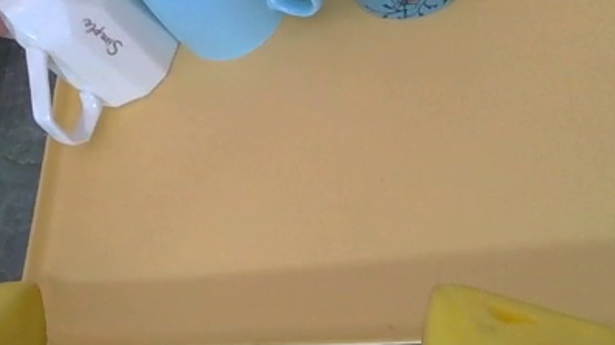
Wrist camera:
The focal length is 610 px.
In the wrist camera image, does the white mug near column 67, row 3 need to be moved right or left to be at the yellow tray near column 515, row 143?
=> right
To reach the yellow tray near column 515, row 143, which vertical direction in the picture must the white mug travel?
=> down
